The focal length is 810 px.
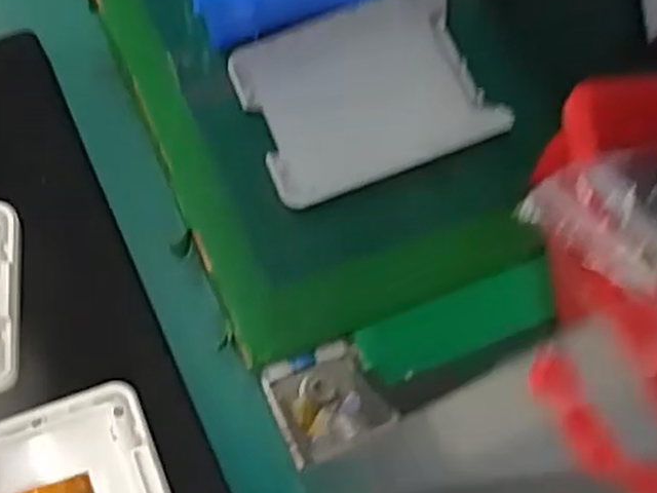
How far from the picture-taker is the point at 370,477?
0.325 metres

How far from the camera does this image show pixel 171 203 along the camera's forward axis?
346 millimetres

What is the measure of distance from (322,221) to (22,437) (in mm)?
150

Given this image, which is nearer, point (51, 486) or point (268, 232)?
point (51, 486)

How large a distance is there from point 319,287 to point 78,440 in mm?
117

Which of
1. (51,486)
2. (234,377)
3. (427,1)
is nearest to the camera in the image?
(51,486)

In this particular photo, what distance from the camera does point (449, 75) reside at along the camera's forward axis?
0.369 metres

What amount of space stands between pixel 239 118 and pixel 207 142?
1.7 centimetres

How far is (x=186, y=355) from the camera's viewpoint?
1.108 ft

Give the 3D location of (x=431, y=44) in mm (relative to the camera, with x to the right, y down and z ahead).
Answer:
(41, -85, 371)

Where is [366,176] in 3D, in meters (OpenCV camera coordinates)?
(0.014, -0.028, 0.348)

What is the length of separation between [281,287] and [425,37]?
126 mm

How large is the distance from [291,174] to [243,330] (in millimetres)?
68

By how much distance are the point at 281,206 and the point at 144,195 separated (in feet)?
0.209

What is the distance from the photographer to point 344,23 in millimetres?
367

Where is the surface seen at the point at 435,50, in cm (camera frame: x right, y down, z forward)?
(4.3, -8.2, 37.1)

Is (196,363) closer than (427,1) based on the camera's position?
Yes

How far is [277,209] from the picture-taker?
1.121ft

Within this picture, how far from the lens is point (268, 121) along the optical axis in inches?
13.95

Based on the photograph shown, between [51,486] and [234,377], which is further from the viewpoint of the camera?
[234,377]

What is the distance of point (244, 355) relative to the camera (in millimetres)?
328

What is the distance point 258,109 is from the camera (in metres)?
0.358

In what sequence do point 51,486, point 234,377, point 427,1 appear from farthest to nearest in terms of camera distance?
point 427,1 > point 234,377 > point 51,486
